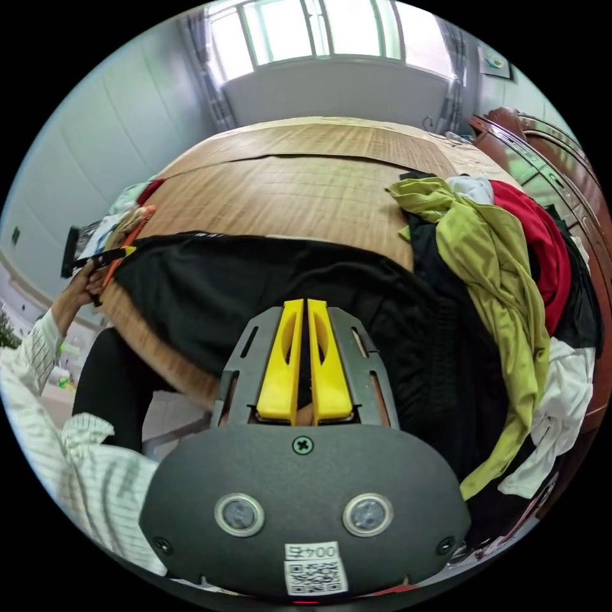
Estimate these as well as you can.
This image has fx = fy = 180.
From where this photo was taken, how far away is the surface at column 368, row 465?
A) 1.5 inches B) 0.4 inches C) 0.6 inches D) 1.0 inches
A

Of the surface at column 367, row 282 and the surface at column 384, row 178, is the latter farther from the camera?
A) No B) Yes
B

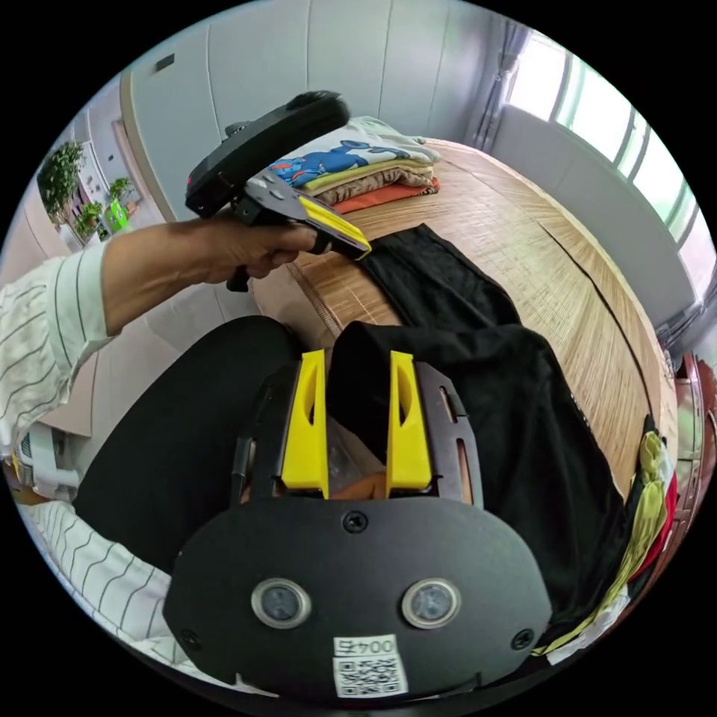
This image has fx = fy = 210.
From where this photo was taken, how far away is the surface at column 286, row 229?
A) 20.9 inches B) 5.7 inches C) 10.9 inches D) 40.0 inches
B

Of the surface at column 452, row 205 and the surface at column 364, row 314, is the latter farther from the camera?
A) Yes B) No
B

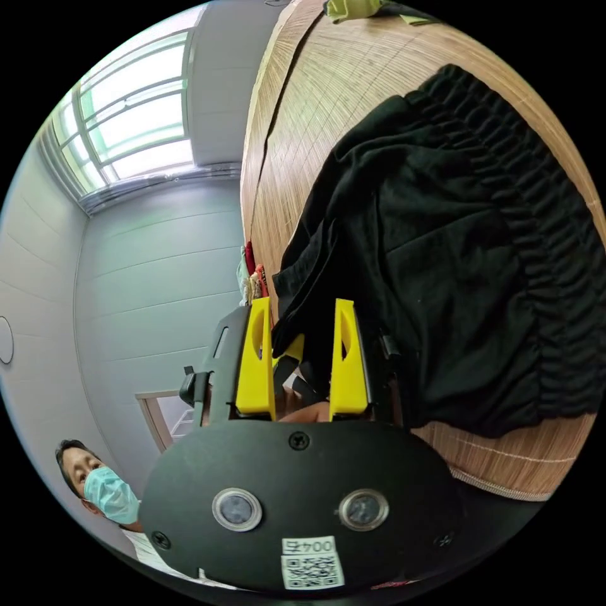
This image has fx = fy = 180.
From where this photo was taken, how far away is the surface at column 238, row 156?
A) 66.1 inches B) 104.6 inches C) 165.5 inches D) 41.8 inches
A

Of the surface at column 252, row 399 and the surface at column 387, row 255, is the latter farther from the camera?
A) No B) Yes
B

